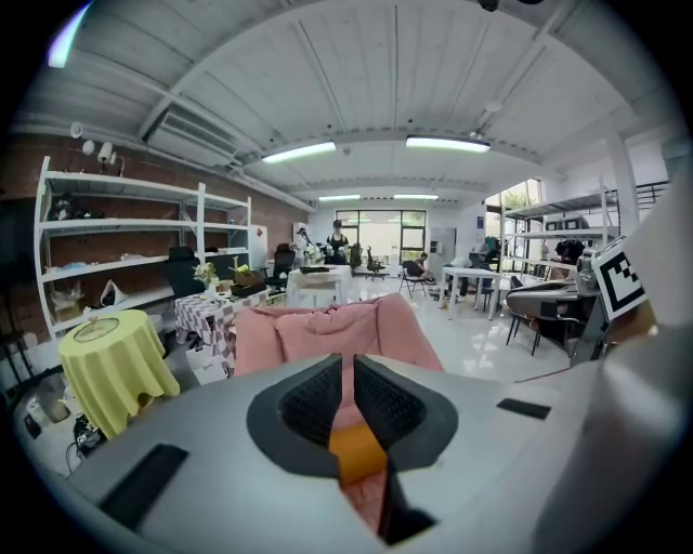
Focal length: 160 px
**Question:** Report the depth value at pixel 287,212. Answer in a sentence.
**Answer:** Pixel 287,212 sits about 4.66m away.

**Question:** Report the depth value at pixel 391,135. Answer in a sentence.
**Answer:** Pixel 391,135 sits about 1.93m away.

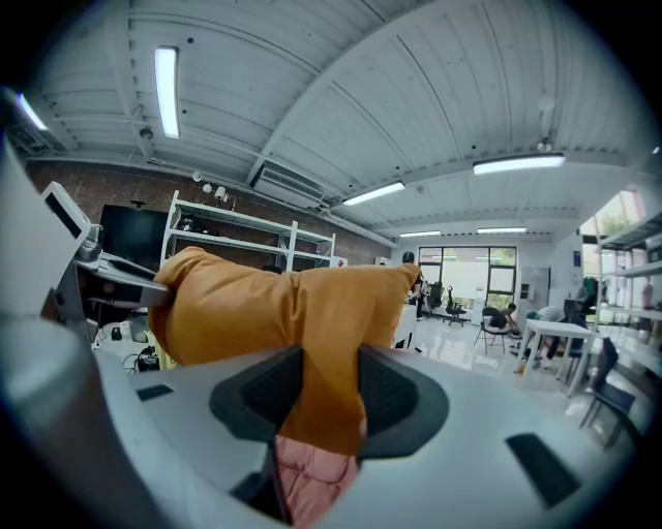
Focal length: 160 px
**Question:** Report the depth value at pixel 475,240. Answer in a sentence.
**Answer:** Pixel 475,240 sits about 3.82m away.

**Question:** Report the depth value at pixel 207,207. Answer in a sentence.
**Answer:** Pixel 207,207 sits about 1.78m away.

